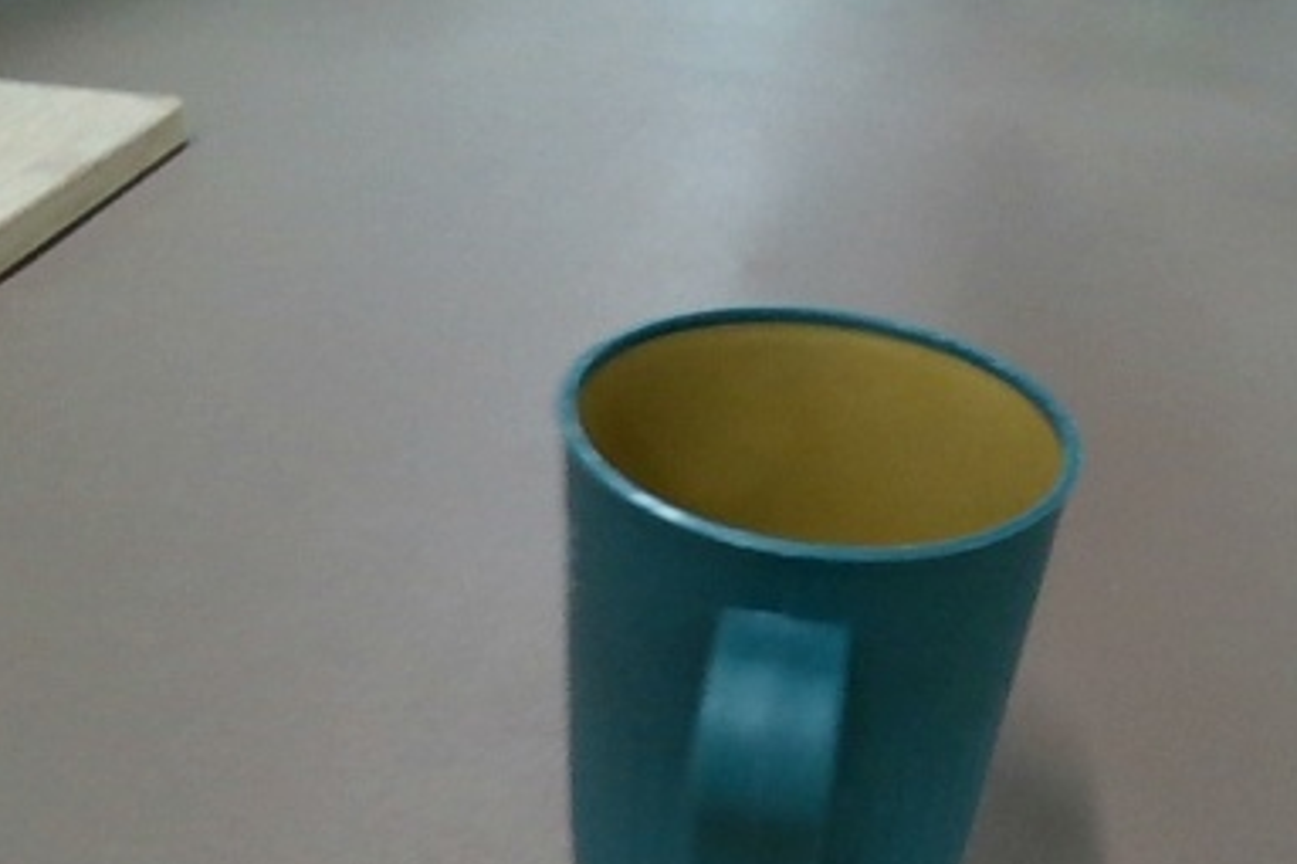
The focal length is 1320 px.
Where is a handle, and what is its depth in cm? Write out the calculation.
Position in the image: (777, 675)
Endpoints: (692, 833), (820, 849)
Span in the image = sqrt((820 - 692)^2 + (849 - 833)^2) = 129 px
True span ≈ 1.6 cm
Depth = focal length * true span / span in the image = 1320 * 1.6 / 129 = 16.4 cm
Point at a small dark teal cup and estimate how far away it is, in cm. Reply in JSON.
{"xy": [814, 496], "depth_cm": 24.6}
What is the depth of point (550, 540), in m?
0.341
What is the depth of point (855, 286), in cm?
49.9
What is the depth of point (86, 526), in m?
0.328
